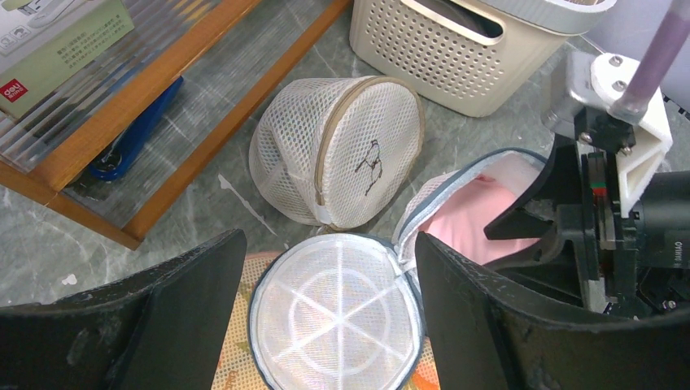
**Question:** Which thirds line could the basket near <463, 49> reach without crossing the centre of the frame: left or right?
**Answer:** right

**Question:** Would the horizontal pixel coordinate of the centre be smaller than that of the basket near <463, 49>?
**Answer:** yes

